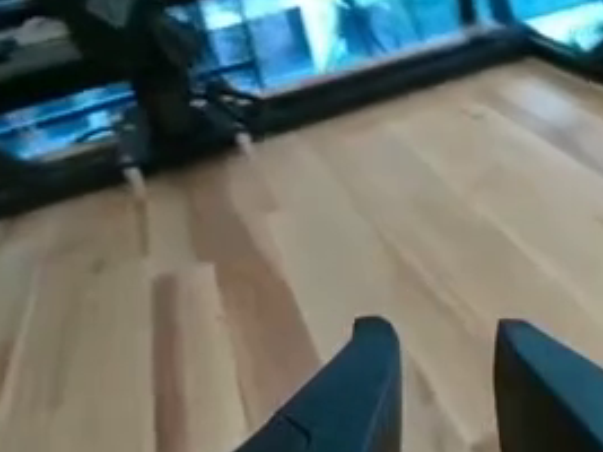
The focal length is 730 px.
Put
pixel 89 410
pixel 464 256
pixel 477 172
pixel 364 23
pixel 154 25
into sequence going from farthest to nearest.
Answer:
pixel 364 23 > pixel 154 25 > pixel 477 172 > pixel 464 256 > pixel 89 410

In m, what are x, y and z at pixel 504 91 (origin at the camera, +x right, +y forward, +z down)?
(0.192, 0.673, -0.126)

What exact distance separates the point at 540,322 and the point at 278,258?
0.640ft

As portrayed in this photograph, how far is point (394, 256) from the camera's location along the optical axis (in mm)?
458

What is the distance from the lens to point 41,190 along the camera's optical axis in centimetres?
71.5

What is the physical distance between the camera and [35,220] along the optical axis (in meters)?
0.68

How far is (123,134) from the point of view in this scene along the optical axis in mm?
743

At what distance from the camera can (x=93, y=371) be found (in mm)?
435

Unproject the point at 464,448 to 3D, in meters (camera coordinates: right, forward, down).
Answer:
(0.069, 0.302, 0.093)

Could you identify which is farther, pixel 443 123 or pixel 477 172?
pixel 443 123

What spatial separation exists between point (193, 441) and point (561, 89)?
0.46m

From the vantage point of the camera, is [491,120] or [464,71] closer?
[491,120]

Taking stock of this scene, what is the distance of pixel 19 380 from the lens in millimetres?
449

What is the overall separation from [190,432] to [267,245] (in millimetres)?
183

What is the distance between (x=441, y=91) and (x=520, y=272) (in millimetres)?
353

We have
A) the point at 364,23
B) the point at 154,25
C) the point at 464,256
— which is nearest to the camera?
the point at 464,256

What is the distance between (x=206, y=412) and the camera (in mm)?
373

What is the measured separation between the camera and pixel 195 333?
442mm

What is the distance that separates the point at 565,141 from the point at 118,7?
392 millimetres

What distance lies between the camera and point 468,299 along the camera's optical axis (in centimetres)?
39.6

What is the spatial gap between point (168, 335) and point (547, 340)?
14.72 inches

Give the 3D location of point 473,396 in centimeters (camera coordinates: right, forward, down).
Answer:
(7.9, 32.8, 7.8)
